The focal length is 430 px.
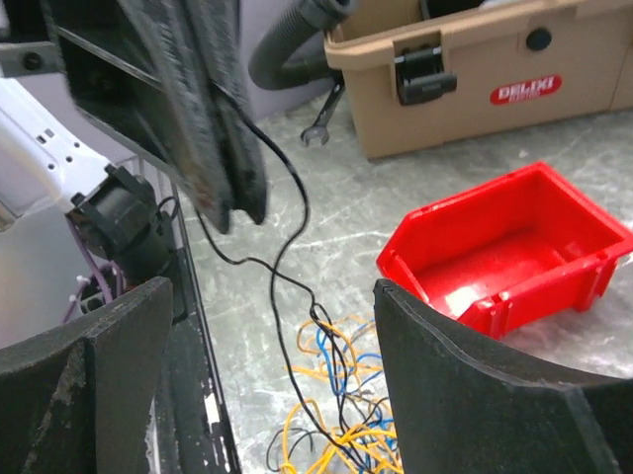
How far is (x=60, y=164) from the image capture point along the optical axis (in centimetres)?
40.6

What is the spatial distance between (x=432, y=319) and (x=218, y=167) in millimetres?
62

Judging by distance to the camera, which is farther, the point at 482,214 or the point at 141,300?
the point at 482,214

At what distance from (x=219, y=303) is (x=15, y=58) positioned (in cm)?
39.2

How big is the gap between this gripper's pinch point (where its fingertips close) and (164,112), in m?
0.070

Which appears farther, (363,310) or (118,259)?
(118,259)

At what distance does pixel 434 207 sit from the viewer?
0.412m

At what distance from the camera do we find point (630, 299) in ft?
1.303

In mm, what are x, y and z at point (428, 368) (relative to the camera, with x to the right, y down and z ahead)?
(24, 28, 93)

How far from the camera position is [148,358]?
0.121m

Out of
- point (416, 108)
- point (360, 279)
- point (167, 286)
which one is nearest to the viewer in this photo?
point (167, 286)

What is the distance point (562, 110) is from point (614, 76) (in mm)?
59

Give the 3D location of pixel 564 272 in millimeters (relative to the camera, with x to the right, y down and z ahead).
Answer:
(189, 27, 341)

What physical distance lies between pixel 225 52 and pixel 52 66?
0.243 ft

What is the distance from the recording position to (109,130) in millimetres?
123

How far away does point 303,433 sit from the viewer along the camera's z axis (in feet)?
1.235

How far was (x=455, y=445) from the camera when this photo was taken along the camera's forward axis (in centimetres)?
7.9

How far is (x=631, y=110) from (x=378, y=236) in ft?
1.178

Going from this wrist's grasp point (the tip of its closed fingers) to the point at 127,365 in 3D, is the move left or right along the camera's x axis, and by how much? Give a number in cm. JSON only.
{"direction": "left", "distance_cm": 3.2}

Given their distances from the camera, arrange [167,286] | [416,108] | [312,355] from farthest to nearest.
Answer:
1. [416,108]
2. [312,355]
3. [167,286]

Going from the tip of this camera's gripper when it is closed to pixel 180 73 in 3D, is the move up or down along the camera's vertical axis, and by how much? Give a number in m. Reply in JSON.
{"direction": "up", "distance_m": 0.053}

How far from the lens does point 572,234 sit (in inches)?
16.01

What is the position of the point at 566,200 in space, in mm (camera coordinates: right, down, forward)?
(222, -32, 396)

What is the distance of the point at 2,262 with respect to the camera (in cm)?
63.4

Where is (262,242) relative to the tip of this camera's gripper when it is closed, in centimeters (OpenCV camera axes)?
(-5.4, -1.1, 39.5)

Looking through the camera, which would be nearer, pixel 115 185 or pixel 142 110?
pixel 142 110

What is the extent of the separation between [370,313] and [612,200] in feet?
0.933
